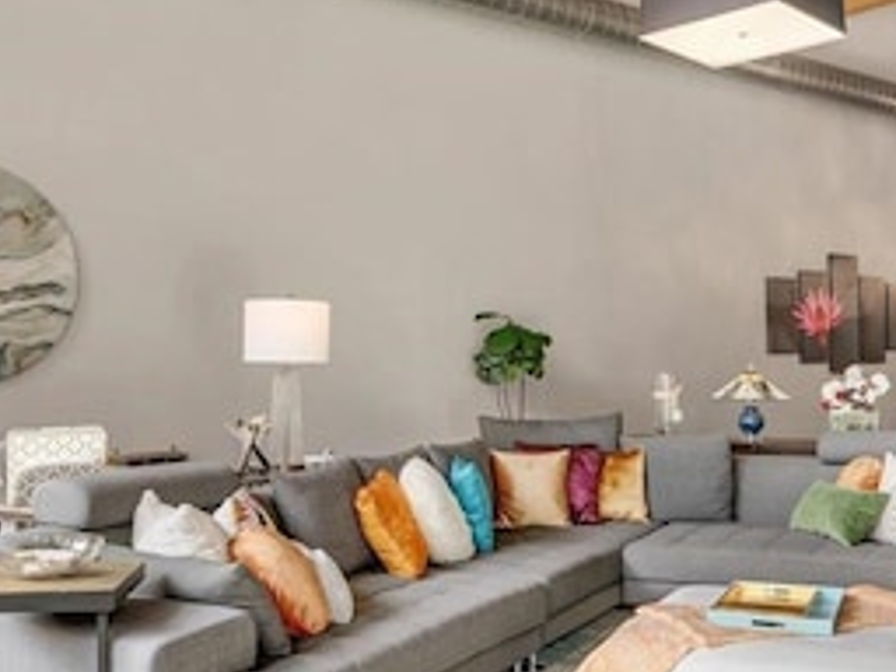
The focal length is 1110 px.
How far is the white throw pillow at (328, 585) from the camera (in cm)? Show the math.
Edges: (316, 547), (348, 624)
Real span: about 27.5 cm
Span in pixels = sqrt((348 - 316)^2 + (624 - 547)^2) = 83 px
Distance = focal length * real span / span in pixels = 1110 * 27.5 / 83 = 367.8 cm
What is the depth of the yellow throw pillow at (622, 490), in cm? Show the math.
Edges: (624, 449), (624, 522)
Real span: about 36.6 cm
Span in pixels = 522 - 449 = 73 px
Distance = focal length * real span / span in pixels = 1110 * 36.6 / 73 = 556.5 cm
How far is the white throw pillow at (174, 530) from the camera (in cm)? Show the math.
Edges: (132, 520), (228, 535)
Real span: about 30.3 cm
Span in pixels = sqrt((228 - 132)^2 + (535 - 520)^2) = 97 px
Distance = focal length * real span / span in pixels = 1110 * 30.3 / 97 = 346.7 cm
